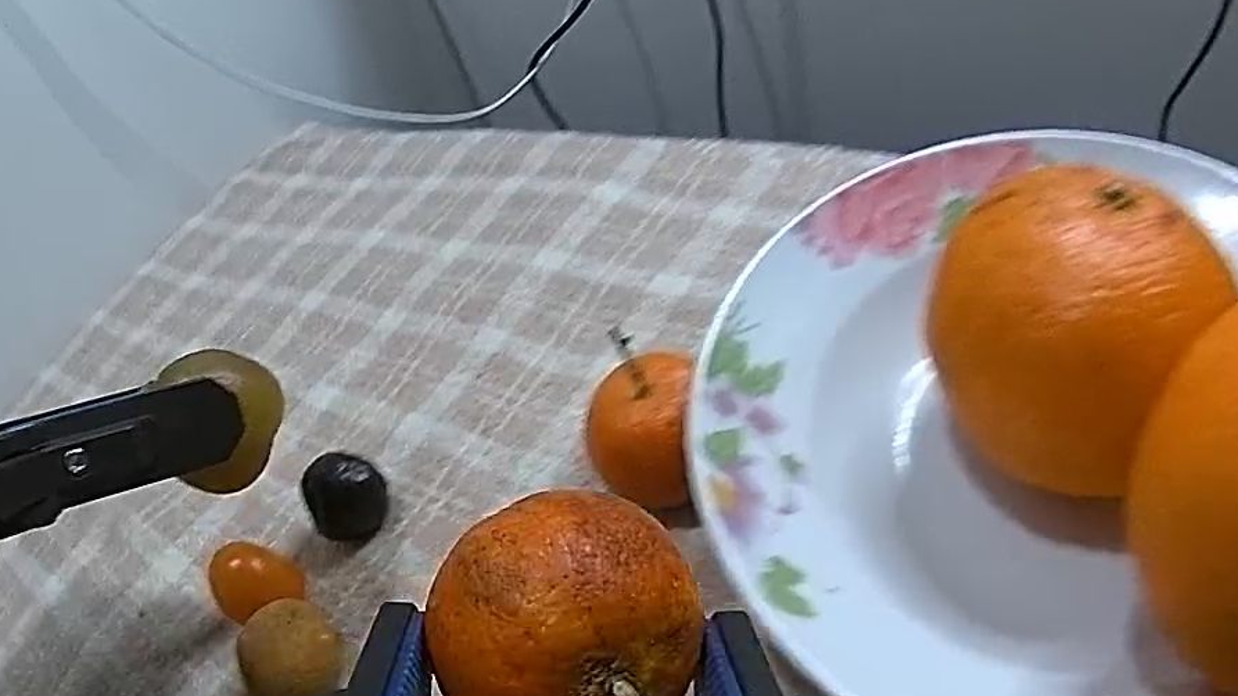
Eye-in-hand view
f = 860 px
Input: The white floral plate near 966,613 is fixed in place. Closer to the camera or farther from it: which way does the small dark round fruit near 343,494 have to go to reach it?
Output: closer
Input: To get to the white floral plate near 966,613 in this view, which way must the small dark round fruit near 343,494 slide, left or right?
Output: right
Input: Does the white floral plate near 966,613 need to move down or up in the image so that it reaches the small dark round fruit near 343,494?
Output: up
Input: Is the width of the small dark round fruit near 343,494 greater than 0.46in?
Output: yes
